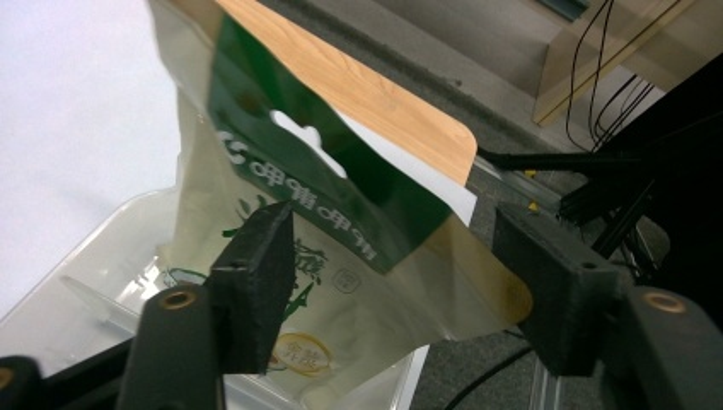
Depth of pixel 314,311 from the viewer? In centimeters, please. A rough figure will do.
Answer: 15 cm.
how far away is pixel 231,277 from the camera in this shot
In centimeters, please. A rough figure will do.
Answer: 7 cm.
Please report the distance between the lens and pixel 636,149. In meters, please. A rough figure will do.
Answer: 0.98 m.
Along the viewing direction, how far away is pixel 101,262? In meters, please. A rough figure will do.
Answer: 0.21 m.
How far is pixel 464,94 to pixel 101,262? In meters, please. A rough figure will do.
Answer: 1.33 m.
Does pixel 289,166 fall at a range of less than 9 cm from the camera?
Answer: No.
